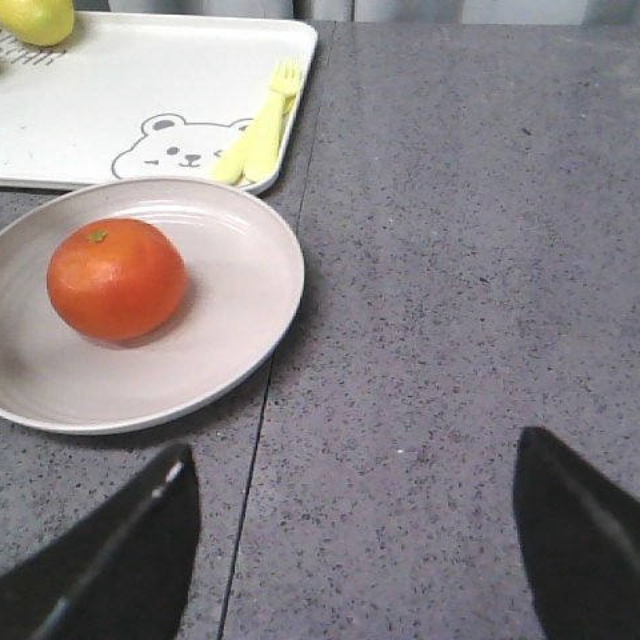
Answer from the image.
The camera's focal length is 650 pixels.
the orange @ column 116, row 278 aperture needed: 7.2 centimeters.
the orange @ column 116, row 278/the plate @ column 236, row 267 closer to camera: The orange.
